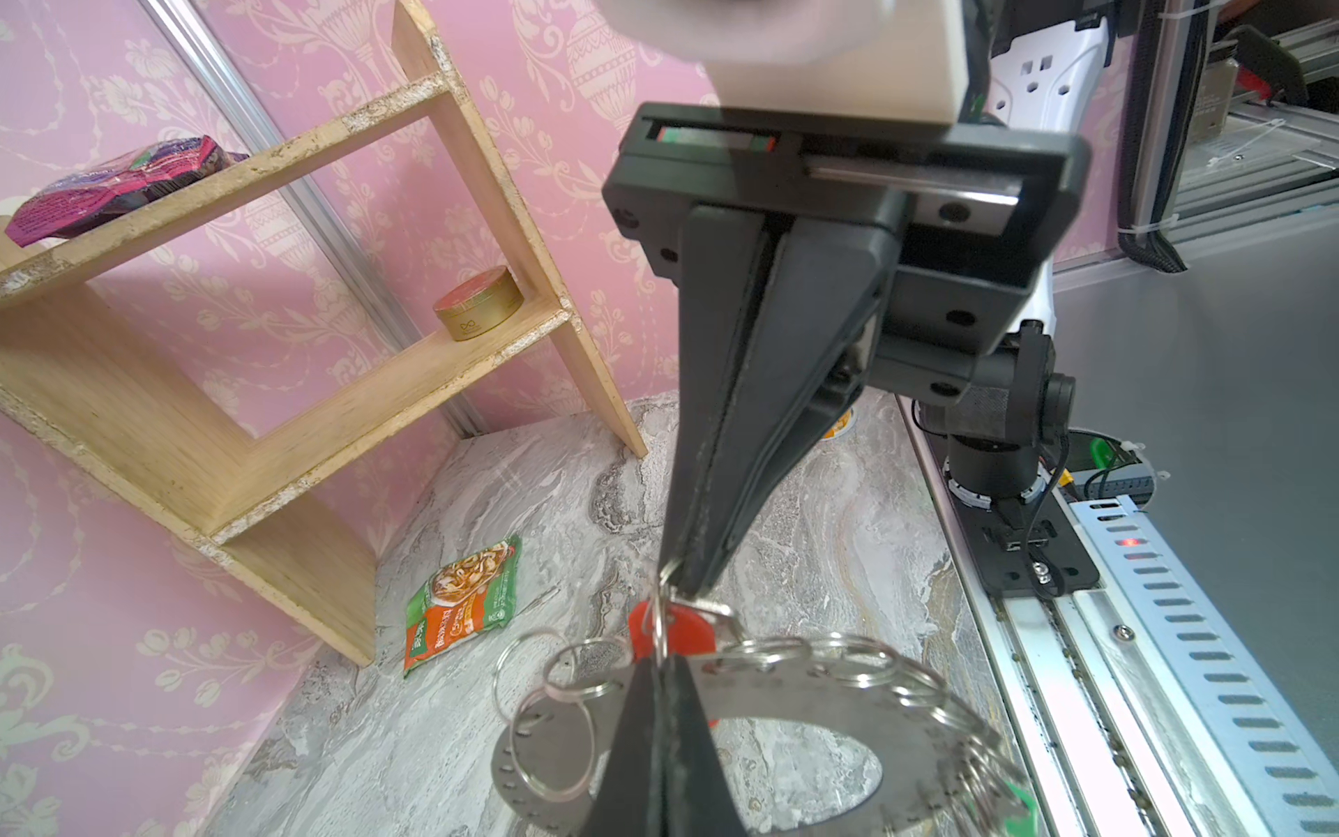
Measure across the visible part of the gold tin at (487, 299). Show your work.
True size: about 9.1 cm
Opposite edges: (445, 325), (515, 282)
Size in pixels = sqrt((515 - 445)^2 + (325 - 282)^2) = 82 px
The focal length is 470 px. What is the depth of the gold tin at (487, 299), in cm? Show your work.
Depth = focal length * true size / size in pixels = 470 * 9.1 / 82 = 52.2 cm
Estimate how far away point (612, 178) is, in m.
0.115
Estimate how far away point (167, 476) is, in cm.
41.4
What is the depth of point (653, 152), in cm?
11.4
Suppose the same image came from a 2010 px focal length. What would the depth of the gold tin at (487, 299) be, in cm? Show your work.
Depth = focal length * true size / size in pixels = 2010 * 9.1 / 82 = 223.1 cm
